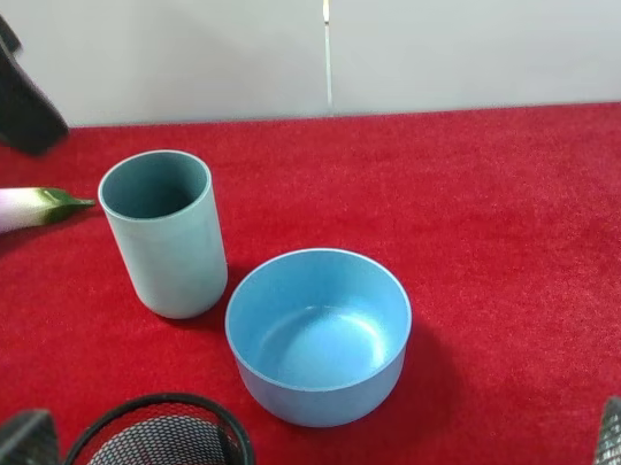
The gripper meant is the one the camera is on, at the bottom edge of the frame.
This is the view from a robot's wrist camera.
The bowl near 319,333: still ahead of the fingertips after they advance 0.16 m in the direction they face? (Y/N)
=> Y
